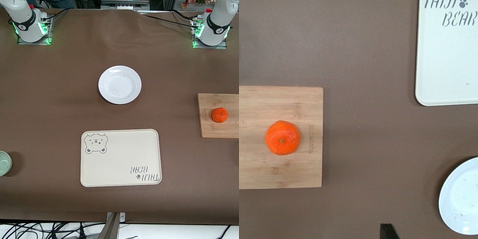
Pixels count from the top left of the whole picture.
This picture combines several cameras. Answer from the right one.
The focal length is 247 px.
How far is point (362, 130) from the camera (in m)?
0.591
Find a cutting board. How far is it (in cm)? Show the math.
Pixel: (251, 165)
Opposite edges: (247, 86), (247, 189)
Size in the image = 189 - 86 = 103 px
Physical size ≈ 23.8 cm
Distance from the camera = focal length * physical size / size in the image = 247 * 23.8 / 103 = 57.1 cm
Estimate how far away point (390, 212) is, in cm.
65.1
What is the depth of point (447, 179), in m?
0.626
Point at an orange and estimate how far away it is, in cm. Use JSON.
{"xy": [283, 137], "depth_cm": 50.2}
